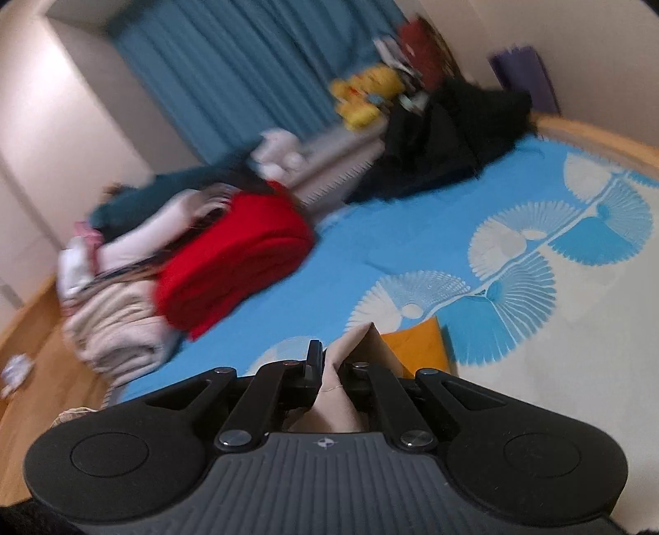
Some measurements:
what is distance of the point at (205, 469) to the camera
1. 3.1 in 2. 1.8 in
2
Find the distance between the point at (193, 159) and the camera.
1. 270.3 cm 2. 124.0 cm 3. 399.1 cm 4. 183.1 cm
4
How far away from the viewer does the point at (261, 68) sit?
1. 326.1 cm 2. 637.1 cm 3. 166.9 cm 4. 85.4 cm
3
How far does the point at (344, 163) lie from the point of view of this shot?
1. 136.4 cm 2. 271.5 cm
1
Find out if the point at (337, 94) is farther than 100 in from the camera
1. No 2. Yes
1
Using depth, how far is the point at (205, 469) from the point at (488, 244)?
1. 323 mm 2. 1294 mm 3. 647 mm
3
